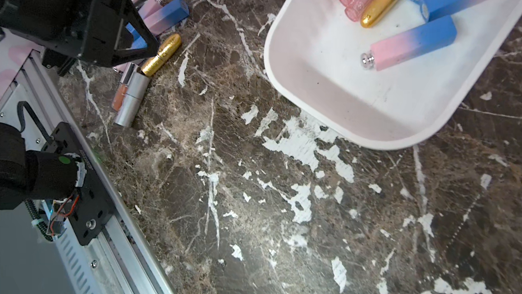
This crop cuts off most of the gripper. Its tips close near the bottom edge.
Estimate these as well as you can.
State the lateral offset of the white storage box @ (388, 108) with respect to the gripper tips. Answer in centimeters. Roughly is fine. Reply in plain English.
Around 11 cm to the right.
Would a 40 cm advance of the TCP along its approach vector fall short of the white storage box @ (388, 108)? (yes/no)
no
